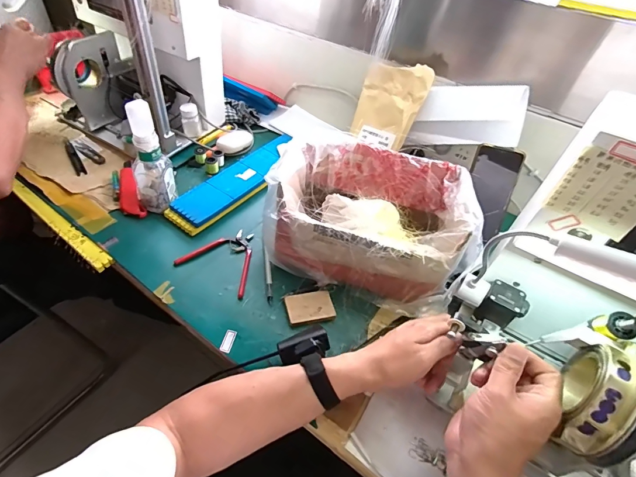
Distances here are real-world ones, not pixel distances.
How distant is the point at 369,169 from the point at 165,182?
36.4cm

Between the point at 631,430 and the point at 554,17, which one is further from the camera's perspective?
the point at 554,17

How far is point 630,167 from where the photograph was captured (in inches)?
13.62

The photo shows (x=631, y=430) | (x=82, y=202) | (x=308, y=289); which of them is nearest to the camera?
(x=631, y=430)

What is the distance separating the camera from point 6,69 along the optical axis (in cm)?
56.9

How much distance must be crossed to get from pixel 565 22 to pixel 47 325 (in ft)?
6.298

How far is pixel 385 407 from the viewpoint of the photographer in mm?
483

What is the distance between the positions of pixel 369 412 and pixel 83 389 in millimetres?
970

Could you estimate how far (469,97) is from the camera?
713 mm

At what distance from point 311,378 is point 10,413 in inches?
38.99

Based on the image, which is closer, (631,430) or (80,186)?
(631,430)

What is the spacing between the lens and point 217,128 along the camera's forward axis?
2.822ft

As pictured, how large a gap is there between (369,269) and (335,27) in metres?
0.815

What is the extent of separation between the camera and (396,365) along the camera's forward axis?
424mm

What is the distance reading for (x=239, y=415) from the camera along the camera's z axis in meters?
0.412

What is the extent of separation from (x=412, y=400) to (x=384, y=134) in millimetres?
507

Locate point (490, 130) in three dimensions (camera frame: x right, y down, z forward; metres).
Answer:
(0.318, -0.201, 0.705)

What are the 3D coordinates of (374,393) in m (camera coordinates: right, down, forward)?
(0.074, 0.207, 0.492)

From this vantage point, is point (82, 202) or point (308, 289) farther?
point (82, 202)

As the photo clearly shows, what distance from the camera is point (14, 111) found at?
543 mm

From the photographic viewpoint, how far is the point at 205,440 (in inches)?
15.76

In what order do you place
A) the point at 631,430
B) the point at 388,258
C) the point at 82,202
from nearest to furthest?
the point at 631,430, the point at 388,258, the point at 82,202

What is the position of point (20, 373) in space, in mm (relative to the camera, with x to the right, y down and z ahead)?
(-815, 369, 919)
